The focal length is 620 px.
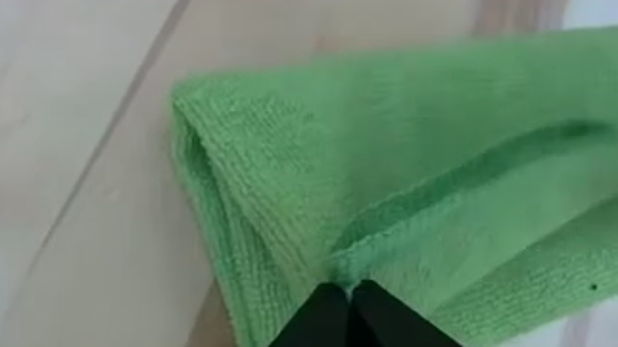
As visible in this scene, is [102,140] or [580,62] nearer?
[102,140]

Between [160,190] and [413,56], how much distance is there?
0.092 m

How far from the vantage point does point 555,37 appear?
0.232 m

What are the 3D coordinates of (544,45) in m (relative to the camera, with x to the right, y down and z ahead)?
(0.084, -0.046, 0.227)

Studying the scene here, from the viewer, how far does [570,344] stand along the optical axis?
0.217 m

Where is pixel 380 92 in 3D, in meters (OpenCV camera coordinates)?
(0.022, -0.024, 0.192)

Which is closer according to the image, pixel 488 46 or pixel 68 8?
pixel 68 8

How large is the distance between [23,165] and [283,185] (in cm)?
6.6

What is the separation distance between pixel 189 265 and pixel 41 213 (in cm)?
4.0

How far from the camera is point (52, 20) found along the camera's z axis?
0.166 meters

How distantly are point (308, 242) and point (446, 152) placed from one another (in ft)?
0.210

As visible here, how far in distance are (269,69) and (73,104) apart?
5.6cm

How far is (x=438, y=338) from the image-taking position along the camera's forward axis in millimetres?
80

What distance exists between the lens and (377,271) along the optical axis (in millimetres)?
140

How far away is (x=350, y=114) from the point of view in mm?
186

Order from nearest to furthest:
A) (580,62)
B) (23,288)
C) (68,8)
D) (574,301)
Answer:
(23,288) → (68,8) → (574,301) → (580,62)

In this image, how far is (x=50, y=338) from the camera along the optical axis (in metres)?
0.146

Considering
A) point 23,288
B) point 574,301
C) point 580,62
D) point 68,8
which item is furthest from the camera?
point 580,62

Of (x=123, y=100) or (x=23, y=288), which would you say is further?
(x=123, y=100)

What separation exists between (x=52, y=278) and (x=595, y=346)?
0.184 m

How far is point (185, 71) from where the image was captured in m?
0.179

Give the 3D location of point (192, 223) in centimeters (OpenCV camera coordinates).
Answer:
(-3.2, 1.4, 16.9)

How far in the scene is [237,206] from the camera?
160 mm
